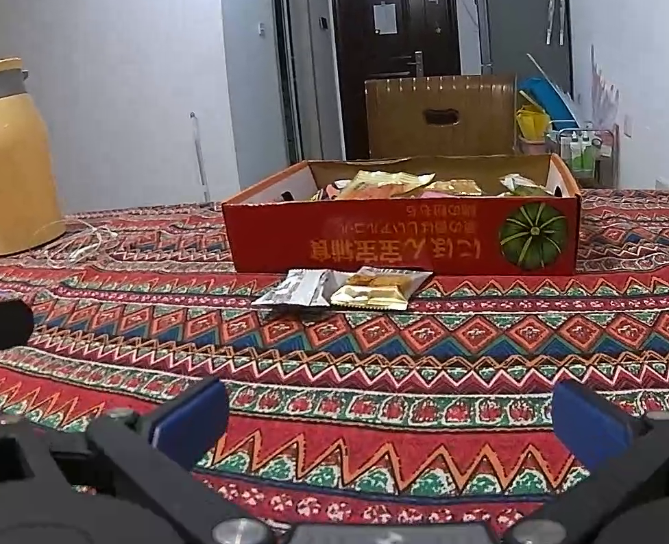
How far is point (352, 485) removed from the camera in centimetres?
22.2

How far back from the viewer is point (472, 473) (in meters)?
0.216

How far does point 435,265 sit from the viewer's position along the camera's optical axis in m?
0.436

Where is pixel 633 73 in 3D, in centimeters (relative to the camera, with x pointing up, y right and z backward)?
(71.5, 104.5, -149.1)

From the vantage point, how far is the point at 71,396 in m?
0.314

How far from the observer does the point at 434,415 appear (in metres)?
0.262

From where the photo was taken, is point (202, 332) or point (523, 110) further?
point (523, 110)

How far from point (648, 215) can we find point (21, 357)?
679 mm

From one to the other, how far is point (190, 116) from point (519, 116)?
1908 mm

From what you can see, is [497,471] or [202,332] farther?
[202,332]

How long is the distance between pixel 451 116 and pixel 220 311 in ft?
3.282

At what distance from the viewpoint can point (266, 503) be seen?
21.6 centimetres

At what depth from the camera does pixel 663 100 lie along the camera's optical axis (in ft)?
4.043

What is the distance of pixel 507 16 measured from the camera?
262.9 cm

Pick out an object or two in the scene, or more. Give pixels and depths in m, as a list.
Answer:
- patterned tablecloth (459, 345): 0.327 m
- gold cracker packet (380, 288): 0.394 m
- red snack box (401, 242): 0.437 m
- silver packet (295, 288): 0.411 m
- yellow thermos jug (14, 160): 0.673 m

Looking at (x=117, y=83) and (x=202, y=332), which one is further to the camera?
(x=117, y=83)

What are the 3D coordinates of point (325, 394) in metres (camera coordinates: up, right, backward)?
(-0.071, -0.006, -0.295)

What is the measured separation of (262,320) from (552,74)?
291.0cm
